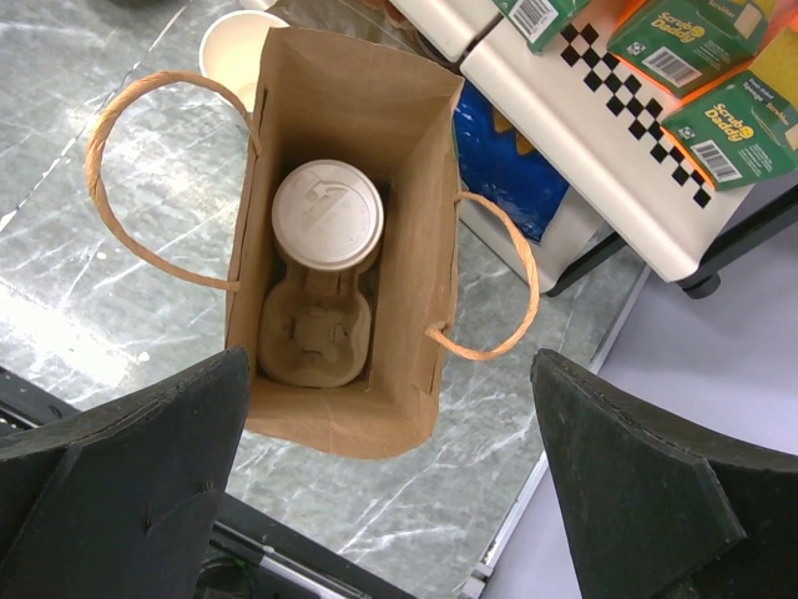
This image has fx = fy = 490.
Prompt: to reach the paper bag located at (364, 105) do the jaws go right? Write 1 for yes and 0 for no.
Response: 0

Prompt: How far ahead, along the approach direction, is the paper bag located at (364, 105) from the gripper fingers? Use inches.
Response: Roughly 9.2 inches.

